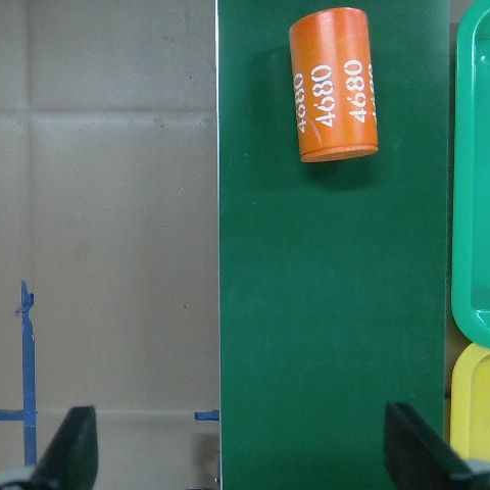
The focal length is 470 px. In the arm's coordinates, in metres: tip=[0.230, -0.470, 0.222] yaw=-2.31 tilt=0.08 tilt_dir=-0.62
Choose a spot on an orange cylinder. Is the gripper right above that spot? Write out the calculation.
Orange cylinder: pixel (329, 40)
Where the gripper would land: (224, 330)
Gap right in the image ≈ 0.062 m
Gap up in the image ≈ 0.174 m
Image right, in the arm's axes = (cos(yaw), sin(yaw)) = (cos(-2.31), sin(-2.31)) = (-0.674, -0.739)
Image up, in the arm's axes = (-sin(yaw), cos(yaw)) = (0.739, -0.674)
Move = gap right * image right + gap up * image up = 0.062 * (-0.674, -0.739) + 0.174 * (0.739, -0.674) = (0.087, -0.163) m
New position = tip + move = (0.230, -0.470) + (0.087, -0.163) = (0.317, -0.633) m
Length of the move = sqrt(0.087^2 + (-0.163)^2) = 0.185 m
Lined up (within 0.02 m)? 0.185 >= 0.02, so no
